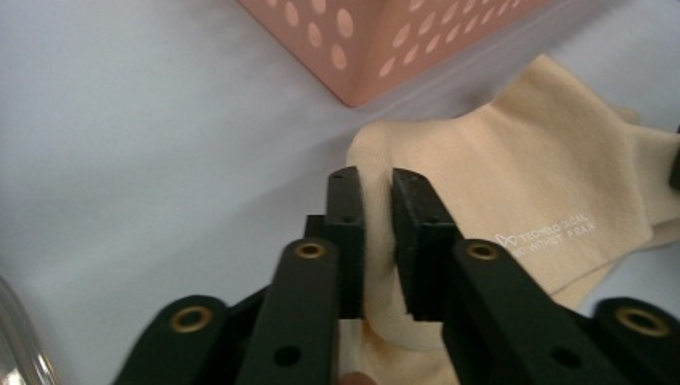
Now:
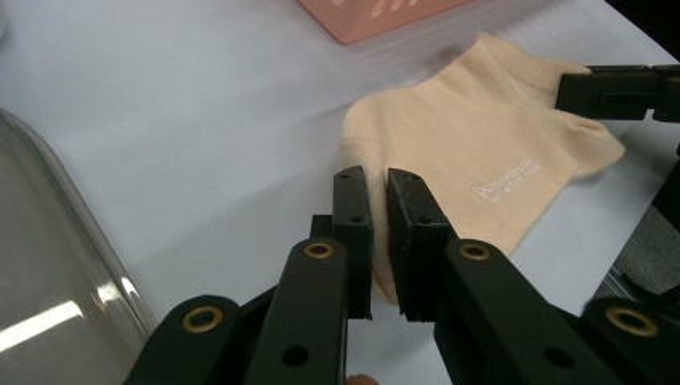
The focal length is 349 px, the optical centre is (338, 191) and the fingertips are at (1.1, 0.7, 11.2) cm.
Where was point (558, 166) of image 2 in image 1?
[624, 230]
